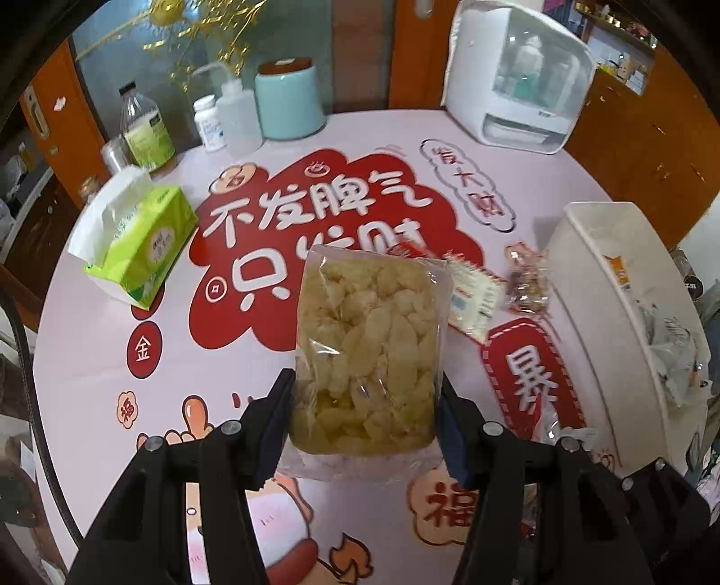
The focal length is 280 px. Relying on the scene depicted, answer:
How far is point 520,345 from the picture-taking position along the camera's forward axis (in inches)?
9.43

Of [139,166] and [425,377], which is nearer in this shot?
[425,377]

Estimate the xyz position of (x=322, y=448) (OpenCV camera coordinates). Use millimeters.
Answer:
(-13, 52, 91)

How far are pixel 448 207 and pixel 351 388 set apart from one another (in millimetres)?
298

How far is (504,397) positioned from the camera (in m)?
0.217

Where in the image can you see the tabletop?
[90,352]

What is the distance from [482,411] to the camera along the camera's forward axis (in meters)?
0.211

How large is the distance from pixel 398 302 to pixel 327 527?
18.9cm

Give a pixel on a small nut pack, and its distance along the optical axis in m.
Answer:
(526, 284), 0.243 m

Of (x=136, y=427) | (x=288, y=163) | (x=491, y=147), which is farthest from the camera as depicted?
(x=491, y=147)

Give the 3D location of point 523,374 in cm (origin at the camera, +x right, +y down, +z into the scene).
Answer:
(15.8, 6.6, 22.6)

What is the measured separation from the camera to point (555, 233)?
24.6 cm

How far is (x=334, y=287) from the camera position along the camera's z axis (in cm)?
11.4

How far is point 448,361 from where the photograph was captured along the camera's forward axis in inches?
9.17

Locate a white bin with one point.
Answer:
(598,287)

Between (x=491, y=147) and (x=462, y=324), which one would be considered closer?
(x=462, y=324)

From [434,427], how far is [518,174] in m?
0.462

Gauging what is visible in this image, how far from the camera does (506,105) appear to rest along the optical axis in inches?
12.52

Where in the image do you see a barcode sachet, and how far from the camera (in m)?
[474,296], 0.245 m

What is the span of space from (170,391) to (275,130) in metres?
0.404

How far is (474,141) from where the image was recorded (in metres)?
0.418
